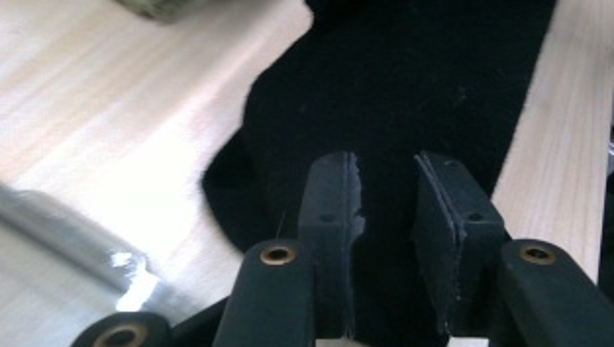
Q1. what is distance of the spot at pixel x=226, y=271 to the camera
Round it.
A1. 5 inches

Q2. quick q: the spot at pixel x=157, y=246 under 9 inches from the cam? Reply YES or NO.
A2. YES

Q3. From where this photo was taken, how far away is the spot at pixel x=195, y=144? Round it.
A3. 6 inches

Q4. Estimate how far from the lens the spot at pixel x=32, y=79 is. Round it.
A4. 6 inches

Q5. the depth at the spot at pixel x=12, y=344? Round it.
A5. 4 inches

